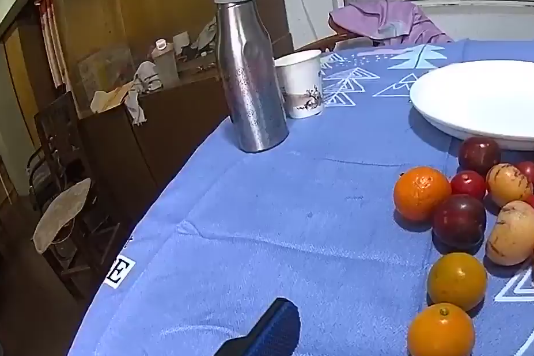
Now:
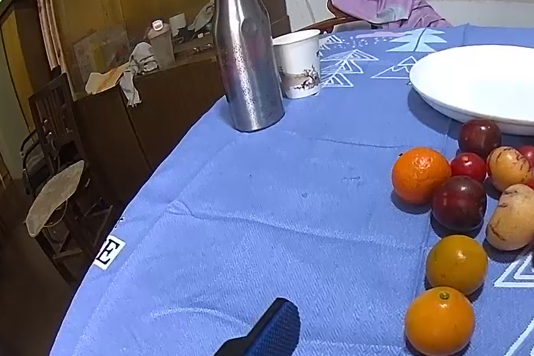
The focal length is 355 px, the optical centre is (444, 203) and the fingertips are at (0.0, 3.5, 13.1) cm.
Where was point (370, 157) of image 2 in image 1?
[372, 176]
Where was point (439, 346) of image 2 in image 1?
out of view
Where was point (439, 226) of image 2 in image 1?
[440, 243]
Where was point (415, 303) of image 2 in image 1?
[416, 319]
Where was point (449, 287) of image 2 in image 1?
[449, 303]
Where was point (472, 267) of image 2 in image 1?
[471, 283]
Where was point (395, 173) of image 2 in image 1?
[397, 192]
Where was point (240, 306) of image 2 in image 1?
[249, 323]
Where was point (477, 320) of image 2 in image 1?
[478, 334]
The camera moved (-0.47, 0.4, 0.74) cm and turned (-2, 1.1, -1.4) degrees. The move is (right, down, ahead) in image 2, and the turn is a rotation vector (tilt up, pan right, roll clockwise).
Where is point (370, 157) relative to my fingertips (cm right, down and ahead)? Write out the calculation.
Same point in image 1: (372, 176)
Lens distortion: small
With the camera's turn undone = (372, 176) rotated by (2, -1.1, 1.4) degrees = (365, 162)
Parallax in x = 365 - 370 = -5 px, too small to triangulate
Depth ≈ 33.1 cm
Right of the camera = (x - centre x) * depth / focal length = (370 - 444) * 33.1 / 355 = -6.9 cm
Down from the camera = (y - centre y) * depth / focal length = (157 - 203) * 33.1 / 355 = -4.3 cm
From the fingertips = (right, down, depth) - fingertips = (-6.9, -4.3, 33.1) - (0.0, 3.5, 13.1) = (-6.9, -7.8, 20.0) cm
Between the fingers? no
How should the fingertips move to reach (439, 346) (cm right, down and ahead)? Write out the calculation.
Same point in image 1: out of view, so can't triangulate
Depth ≈ 17.0 cm
Right of the camera ≈ -0.2 cm
Down from the camera ≈ 7.3 cm
From the fingertips = (right, down, depth) - fingertips = (-0.2, 7.3, 17.0) - (0.0, 3.5, 13.1) = (-0.2, 3.8, 3.9) cm
Between the fingers? no
